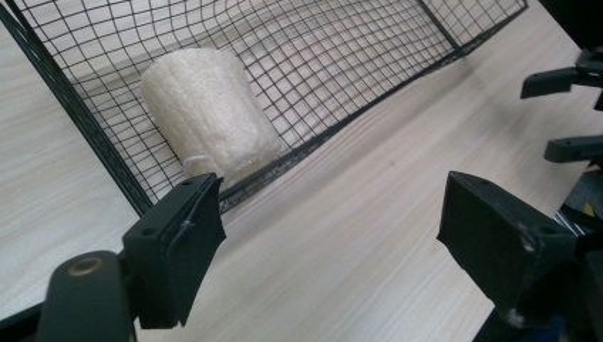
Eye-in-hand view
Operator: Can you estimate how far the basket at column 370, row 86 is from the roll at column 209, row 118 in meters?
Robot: About 0.179m.
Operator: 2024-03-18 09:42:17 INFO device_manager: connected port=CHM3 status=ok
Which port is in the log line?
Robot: Port CHM3
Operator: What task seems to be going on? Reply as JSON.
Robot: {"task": "picking up or placing a cream-coloured roll in a black mesh container"}
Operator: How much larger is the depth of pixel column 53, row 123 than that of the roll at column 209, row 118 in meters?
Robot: About 0.031m.
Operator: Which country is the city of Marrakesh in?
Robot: Marrakesh is in Morocco.
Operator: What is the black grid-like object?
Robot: It looks like a black mesh basket or tray.
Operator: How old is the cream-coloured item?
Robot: I can't tell its age from the photo.
